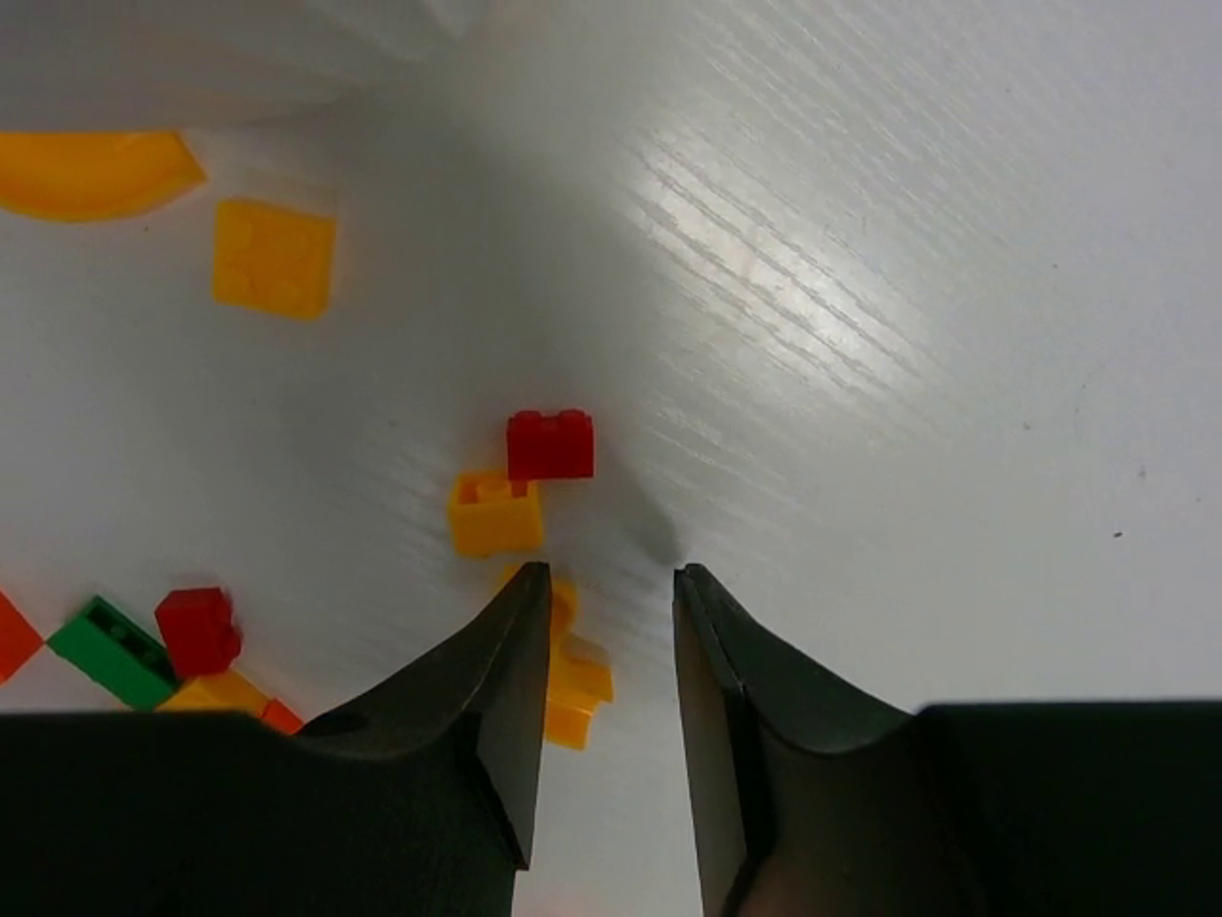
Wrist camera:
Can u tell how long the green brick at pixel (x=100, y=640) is About 23 millimetres.
